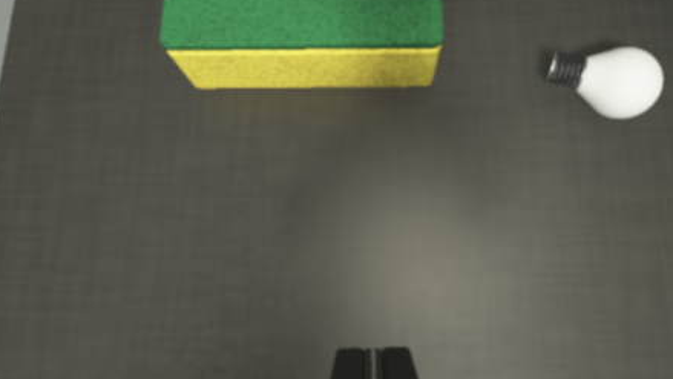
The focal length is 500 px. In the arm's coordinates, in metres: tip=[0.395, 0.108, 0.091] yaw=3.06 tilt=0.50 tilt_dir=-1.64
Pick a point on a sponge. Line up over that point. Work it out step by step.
Sponge: at (304, 0)
Spot straight below the gripper: (374, 344)
Gap right in the image ~ -0.024 m
Gap up in the image ~ 0.133 m
Image right, in the arm's axes = (cos(yaw), sin(yaw)) = (cos(3.06), sin(3.06)) = (-0.997, 0.082)
Image up, in the arm's axes = (-sin(yaw), cos(yaw)) = (-0.082, -0.997)
Move = gap right * image right + gap up * image up = -0.024 * (-0.997, 0.082) + 0.133 * (-0.082, -0.997) = (0.013, -0.135) m
Target = tip + move = (0.395, 0.108) + (0.013, -0.135) = (0.408, -0.027) m
Distance to move = sqrt(0.013**2 + (-0.135)**2) = 0.136 m
Lined up before the move (within 0.02 m)? 0.136 >= 0.02, so no
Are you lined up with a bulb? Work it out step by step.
Bulb: at (609, 80)
Spot straight below the gripper: (374, 344)
Gap right in the image ~ 0.098 m
Gap up in the image ~ 0.102 m
Image right, in the arm's axes = (cos(yaw), sin(yaw)) = (cos(3.06), sin(3.06)) = (-0.997, 0.082)
Image up, in the arm's axes = (-sin(yaw), cos(yaw)) = (-0.082, -0.997)
Move = gap right * image right + gap up * image up = 0.098 * (-0.997, 0.082) + 0.102 * (-0.082, -0.997) = (-0.106, -0.094) m
Target = tip + move = (0.395, 0.108) + (-0.106, -0.094) = (0.289, 0.014) m
Distance to move = sqrt((-0.106)**2 + (-0.094)**2) = 0.142 m
Lined up (within 0.02 m)? 0.142 >= 0.02, so no
